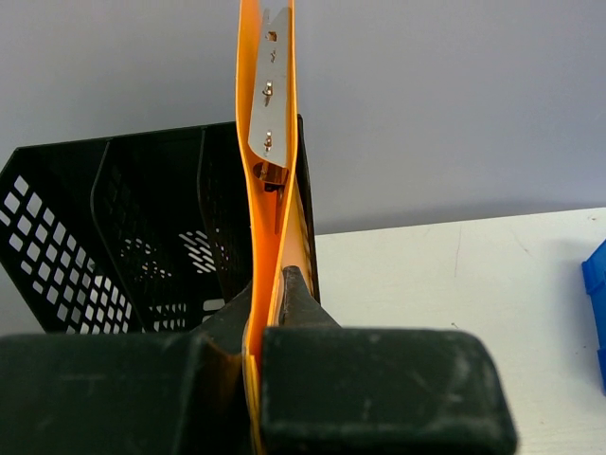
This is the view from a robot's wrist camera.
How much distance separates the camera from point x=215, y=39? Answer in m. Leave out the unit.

0.347

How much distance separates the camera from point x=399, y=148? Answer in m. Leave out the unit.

0.469

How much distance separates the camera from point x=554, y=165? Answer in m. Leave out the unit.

0.512

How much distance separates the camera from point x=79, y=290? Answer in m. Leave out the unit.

0.369

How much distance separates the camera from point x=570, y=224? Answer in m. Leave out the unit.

0.563

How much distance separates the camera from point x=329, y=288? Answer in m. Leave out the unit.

0.522

